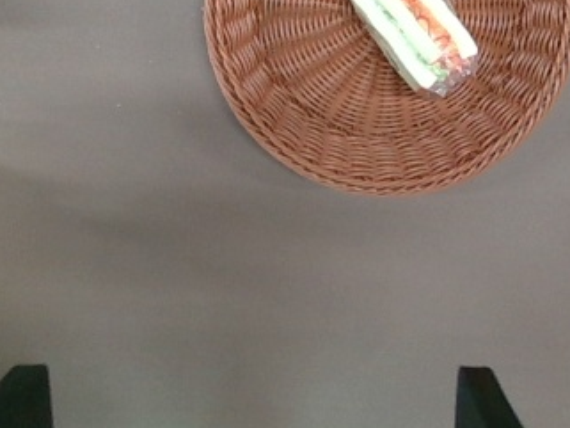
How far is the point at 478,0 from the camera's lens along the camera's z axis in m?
0.552

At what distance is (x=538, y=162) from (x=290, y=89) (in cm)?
23.7

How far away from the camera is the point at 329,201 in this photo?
0.632m

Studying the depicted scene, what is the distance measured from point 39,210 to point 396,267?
13.17 inches

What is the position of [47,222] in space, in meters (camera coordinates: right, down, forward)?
(-0.218, 0.007, 0.643)

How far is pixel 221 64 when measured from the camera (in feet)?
1.766

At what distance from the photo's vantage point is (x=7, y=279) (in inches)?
26.17

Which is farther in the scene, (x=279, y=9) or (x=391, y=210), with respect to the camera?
(x=391, y=210)

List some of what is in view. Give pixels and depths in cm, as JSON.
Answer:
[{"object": "round reddish-brown wicker basket", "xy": [270, 77], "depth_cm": 57.3}, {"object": "sandwich", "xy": [405, 6], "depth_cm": 47.7}]

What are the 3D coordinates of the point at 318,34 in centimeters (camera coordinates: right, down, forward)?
(2.9, -15.0, 56.6)

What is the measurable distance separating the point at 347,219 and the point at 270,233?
72mm

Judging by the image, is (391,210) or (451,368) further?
(451,368)

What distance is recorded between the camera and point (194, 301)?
67.1 cm

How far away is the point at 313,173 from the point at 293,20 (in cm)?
12.8

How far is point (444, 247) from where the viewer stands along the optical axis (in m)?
0.648

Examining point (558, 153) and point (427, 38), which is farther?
point (558, 153)

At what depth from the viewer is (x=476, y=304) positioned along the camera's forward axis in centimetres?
66.9

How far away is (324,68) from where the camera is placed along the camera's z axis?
22.67 inches
